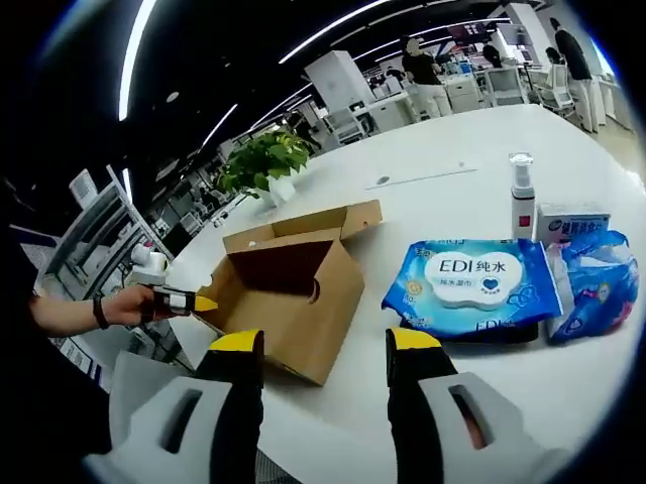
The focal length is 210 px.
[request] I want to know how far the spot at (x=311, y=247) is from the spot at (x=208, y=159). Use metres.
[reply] 6.562
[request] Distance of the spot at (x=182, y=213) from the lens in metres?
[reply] 5.077
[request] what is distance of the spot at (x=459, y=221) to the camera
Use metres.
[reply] 0.285
